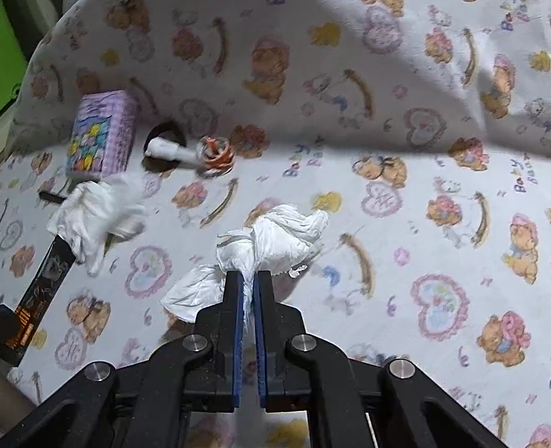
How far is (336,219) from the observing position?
183 mm

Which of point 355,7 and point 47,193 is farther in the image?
point 47,193

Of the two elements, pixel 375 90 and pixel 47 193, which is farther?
pixel 47 193

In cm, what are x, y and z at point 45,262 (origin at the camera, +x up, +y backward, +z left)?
(-2.9, -17.0, 15.2)

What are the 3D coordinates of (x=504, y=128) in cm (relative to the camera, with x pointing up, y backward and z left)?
(6.4, -17.8, -16.9)

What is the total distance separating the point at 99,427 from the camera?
0.047 metres

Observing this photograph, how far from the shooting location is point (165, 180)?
0.223 metres

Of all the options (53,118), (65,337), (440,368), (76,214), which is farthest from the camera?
(53,118)

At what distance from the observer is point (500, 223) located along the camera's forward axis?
0.528 feet

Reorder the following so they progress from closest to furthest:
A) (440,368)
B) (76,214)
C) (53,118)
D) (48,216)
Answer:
(440,368) < (76,214) < (48,216) < (53,118)

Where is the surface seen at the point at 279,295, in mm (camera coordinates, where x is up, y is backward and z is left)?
(-37, -161, -3)

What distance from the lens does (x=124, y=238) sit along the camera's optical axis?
0.643 feet

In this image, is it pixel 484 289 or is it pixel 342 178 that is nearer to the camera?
pixel 484 289

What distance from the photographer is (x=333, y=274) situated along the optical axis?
6.42 inches

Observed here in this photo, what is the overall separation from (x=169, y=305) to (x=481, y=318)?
0.157 m

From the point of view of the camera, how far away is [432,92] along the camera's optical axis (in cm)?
16.8

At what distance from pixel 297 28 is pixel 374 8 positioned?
46 mm

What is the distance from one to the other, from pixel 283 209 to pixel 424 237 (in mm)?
83

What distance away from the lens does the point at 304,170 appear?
0.683 feet

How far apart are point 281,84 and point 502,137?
16.8 centimetres

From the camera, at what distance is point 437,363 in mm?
126

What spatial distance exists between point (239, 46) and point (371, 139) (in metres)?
0.108

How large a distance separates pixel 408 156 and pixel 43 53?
30.9 centimetres
